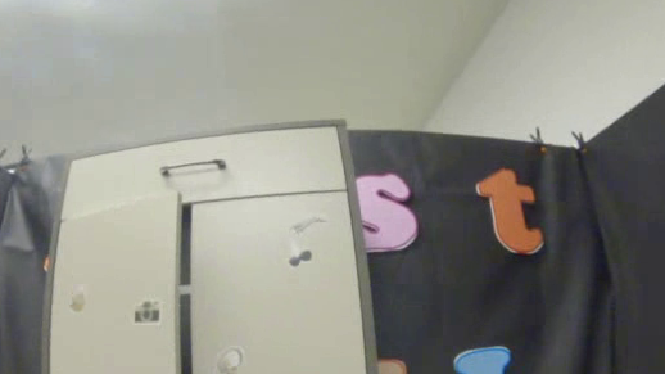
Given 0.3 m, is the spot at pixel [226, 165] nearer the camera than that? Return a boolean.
false
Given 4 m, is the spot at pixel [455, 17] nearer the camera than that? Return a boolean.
true
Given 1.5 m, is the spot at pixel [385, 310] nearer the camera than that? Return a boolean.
true
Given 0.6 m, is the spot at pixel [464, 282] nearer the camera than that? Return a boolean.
false
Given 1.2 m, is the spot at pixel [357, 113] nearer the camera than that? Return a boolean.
false
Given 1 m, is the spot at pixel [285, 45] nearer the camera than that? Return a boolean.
false
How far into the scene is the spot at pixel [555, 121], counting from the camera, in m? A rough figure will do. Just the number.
1.5
